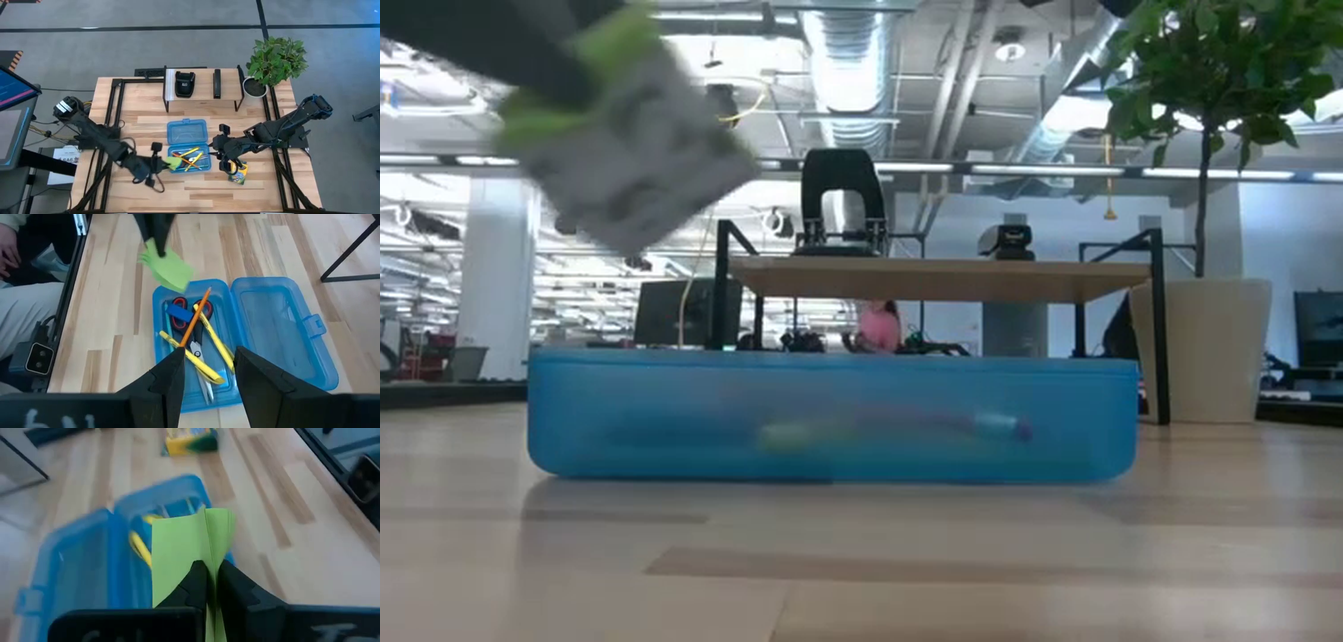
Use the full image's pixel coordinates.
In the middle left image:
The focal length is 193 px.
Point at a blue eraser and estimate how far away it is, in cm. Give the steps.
Pixel: (182, 313)
Endpoints: (167, 307), (191, 319)
Span in pixels = √((191 - 167)² + (319 - 307)²) = 27 px
Physical span ≈ 5.1 cm
Distance from the camera = focal length · physical span / span in pixels = 193 · 5.1 / 27 = 36.5 cm
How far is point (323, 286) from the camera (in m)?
0.40
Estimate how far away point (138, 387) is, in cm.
6.0
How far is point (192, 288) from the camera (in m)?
0.38
